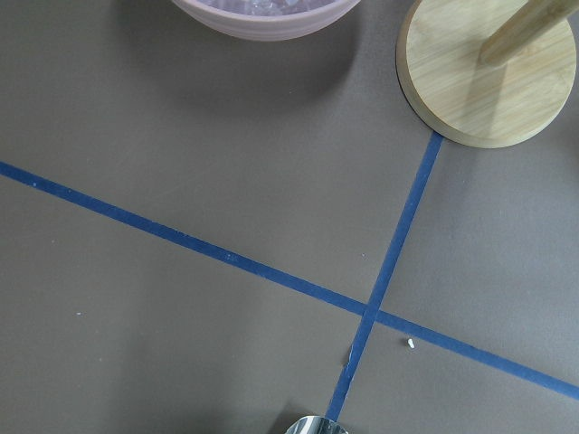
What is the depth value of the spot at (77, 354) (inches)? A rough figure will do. 13
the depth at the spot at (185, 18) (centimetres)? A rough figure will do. 35
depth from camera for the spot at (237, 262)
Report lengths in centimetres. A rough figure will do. 34
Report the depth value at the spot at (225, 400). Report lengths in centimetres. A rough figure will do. 33
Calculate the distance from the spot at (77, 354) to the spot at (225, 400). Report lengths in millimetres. 121
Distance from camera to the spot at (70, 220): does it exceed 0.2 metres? Yes.
